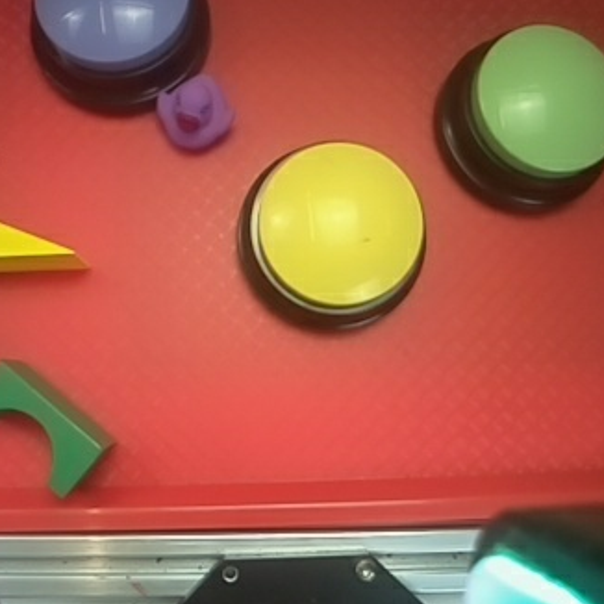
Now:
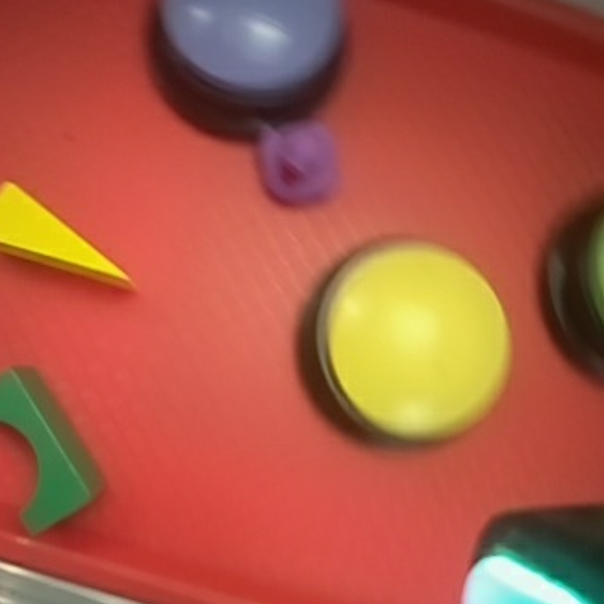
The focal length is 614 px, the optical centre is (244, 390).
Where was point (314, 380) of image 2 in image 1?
[266, 292]
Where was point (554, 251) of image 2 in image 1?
[444, 116]
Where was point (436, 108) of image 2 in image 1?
[299, 29]
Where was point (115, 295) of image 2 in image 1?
[74, 277]
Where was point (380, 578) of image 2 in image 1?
[384, 449]
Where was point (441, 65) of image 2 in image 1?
out of view
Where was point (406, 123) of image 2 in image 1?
[277, 50]
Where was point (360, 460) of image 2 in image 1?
[331, 350]
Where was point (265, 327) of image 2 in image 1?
[211, 262]
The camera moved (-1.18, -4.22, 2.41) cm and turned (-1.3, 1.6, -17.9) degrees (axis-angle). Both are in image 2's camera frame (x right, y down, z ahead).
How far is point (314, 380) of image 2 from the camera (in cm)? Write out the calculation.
In image 1: (266, 292)
Lens distortion: small
Corrected for the turn = (266, 292) rotated by (1.3, -1.6, 17.9) degrees = (280, 287)
Parallax in y = 287 - 380 = -93 px
Pixels from centre = 287 - 390 = -103 px
Depth = (focal length * move down - pixels from centre * move ahead) / parallax = (614 * (-4.22) - (-103) * 2.41) / (-93) = (-2591.08 - (-248.23)) / (-93) = -2342.85 / (-93) = 25.2 cm
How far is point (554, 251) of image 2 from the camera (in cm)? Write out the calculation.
In image 1: (444, 116)
Lens distortion: too large to triangulate
Depth by eye ≈ 26.4 cm
